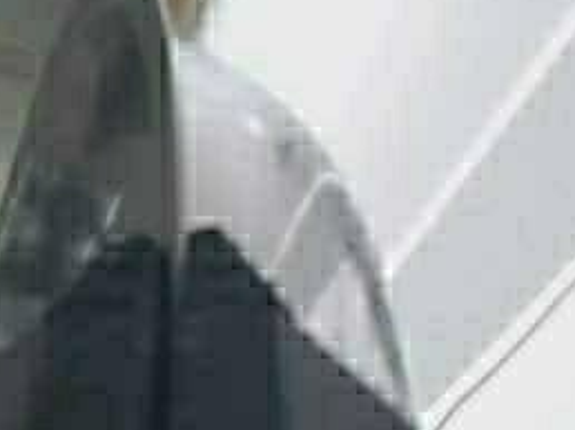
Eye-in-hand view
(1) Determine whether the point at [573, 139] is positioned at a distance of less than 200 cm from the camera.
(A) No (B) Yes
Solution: B
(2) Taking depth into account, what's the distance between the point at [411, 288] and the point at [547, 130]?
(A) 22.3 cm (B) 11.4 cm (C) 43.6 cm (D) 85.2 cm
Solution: A
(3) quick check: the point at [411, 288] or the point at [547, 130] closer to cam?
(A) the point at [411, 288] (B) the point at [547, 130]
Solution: B
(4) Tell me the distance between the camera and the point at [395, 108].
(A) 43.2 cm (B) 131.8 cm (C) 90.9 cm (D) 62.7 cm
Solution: C
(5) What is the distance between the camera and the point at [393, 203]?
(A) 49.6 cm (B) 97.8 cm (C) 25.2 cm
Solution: B
